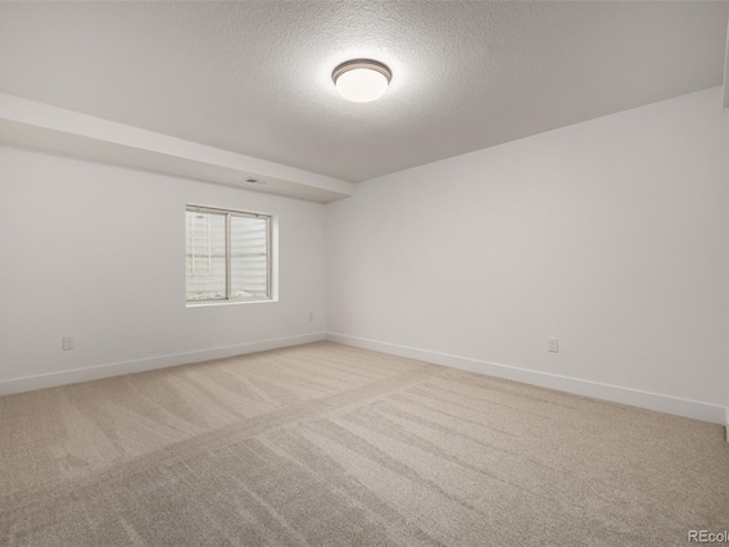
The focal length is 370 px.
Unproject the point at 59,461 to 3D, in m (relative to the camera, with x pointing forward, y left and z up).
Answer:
(2.10, 1.76, -1.09)

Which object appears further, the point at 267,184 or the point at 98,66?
the point at 267,184

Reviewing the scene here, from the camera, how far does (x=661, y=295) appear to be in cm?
291

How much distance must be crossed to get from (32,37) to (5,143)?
1.72m

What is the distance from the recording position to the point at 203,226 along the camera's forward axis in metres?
4.80

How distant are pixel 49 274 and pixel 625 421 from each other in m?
5.07

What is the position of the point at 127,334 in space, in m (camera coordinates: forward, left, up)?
(3.92, 2.55, -0.66)

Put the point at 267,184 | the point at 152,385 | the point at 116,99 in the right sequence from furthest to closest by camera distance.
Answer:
the point at 267,184 → the point at 152,385 → the point at 116,99

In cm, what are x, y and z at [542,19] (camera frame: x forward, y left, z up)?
(197, -95, 135)

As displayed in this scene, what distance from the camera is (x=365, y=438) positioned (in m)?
2.41

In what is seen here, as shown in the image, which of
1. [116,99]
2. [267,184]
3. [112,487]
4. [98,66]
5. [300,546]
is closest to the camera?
[300,546]

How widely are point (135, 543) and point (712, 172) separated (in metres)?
4.10

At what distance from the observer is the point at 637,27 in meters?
2.03

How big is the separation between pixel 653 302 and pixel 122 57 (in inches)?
164

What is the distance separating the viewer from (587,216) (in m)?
3.28

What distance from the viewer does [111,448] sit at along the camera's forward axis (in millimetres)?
2253

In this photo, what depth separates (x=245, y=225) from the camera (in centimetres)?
523

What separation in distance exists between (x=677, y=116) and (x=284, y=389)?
3919 millimetres

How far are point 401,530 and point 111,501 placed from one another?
1.38 m

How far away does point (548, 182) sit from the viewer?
3.51 meters

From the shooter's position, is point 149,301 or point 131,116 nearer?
point 131,116

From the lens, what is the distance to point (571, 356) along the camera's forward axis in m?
3.36

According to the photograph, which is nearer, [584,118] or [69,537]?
[69,537]
